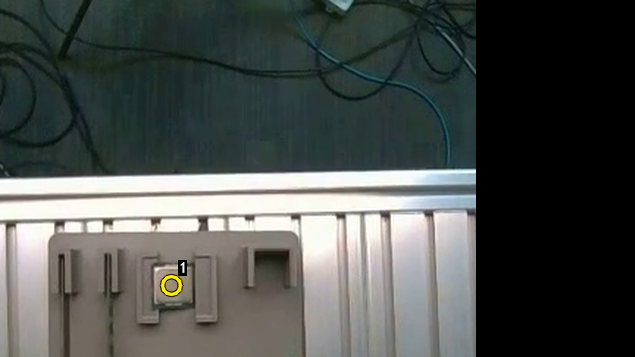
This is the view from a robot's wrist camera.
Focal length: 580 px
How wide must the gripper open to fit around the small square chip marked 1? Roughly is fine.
~0.03 m
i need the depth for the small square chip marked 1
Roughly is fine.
~0.47 m
